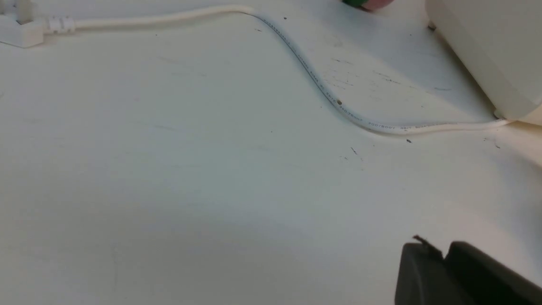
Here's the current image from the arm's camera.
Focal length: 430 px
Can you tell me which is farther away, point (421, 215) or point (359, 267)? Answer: Point (421, 215).
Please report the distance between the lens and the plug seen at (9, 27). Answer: ~27.5 cm.
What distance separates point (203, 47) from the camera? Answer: ~34.6 cm.
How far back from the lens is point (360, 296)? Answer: ~23.1 cm.
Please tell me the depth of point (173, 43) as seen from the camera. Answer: ~33.5 cm.
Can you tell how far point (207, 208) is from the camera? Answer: ~23.7 cm.
